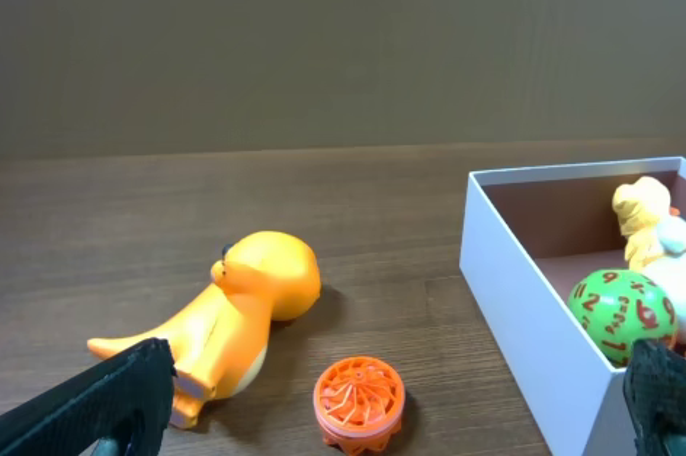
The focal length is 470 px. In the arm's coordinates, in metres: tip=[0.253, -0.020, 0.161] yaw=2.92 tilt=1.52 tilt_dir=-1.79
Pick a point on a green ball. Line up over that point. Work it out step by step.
Green ball: pixel (622, 310)
Spot straight below the gripper: below the image
Error right in the image: about 0.133 m
Error up in the image: about 0.145 m
Image right, in the arm's axes = (cos(yaw), sin(yaw)) = (cos(2.92), sin(2.92)) = (-0.976, 0.220)
Image up, in the arm's axes = (-sin(yaw), cos(yaw)) = (-0.220, -0.976)
Move = error right * image right + error up * image up = 0.133 * (-0.976, 0.220) + 0.145 * (-0.220, -0.976) = (-0.162, -0.112) m
New position = tip + move = (0.253, -0.020) + (-0.162, -0.112) = (0.091, -0.132) m
Length of the move = sqrt((-0.162)^2 + (-0.112)^2) = 0.197 m
Lined up to begin with (within 0.02 m)? 0.197 >= 0.02, so no
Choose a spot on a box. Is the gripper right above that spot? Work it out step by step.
Box: pixel (541, 237)
Spot straight below the gripper: below the image
Error right in the image: about 0.123 m
Error up in the image: about 0.272 m
Image right, in the arm's axes = (cos(yaw), sin(yaw)) = (cos(2.92), sin(2.92)) = (-0.976, 0.220)
Image up, in the arm's axes = (-sin(yaw), cos(yaw)) = (-0.220, -0.976)
Move = error right * image right + error up * image up = 0.123 * (-0.976, 0.220) + 0.272 * (-0.220, -0.976) = (-0.180, -0.238) m
New position = tip + move = (0.253, -0.020) + (-0.180, -0.238) = (0.073, -0.258) m
Length of the move = sqrt((-0.180)^2 + (-0.238)^2) = 0.298 m
Lined up (within 0.02 m)? 0.298 >= 0.02, so no
